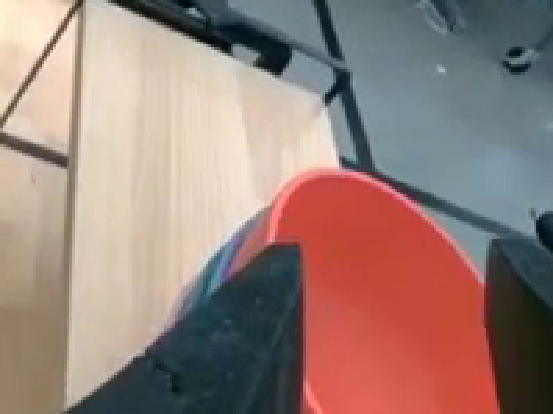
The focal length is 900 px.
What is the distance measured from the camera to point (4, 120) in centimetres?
68.0

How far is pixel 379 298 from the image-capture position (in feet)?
1.206

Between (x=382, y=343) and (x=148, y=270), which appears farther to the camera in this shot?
(x=148, y=270)

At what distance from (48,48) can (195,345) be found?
2.303 ft

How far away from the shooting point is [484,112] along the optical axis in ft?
11.391

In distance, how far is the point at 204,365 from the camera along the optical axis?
0.243 ft

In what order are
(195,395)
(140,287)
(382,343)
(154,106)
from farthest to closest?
(154,106) > (140,287) > (382,343) > (195,395)

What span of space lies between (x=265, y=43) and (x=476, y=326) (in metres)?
0.605

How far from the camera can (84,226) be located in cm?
45.3

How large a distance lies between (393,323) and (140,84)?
0.258m

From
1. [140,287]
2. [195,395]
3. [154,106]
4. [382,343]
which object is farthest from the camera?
[154,106]

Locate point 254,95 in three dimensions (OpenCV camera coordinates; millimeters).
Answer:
(-15, -77, 622)

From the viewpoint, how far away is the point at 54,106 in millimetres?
724

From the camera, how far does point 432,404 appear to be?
1.200 feet

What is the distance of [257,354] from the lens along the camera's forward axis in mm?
76

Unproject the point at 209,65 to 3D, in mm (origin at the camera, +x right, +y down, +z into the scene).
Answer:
(-45, -98, 615)

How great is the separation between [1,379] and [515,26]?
4.131m

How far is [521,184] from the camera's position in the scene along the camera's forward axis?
3.238 m

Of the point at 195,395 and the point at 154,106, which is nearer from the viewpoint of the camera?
the point at 195,395

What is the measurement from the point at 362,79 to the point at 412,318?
273.7 cm

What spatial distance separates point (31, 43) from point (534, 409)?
28.52 inches

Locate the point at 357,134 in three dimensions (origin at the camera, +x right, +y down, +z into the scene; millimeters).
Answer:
(250, -226, 2784)

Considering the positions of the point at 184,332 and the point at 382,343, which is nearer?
the point at 184,332
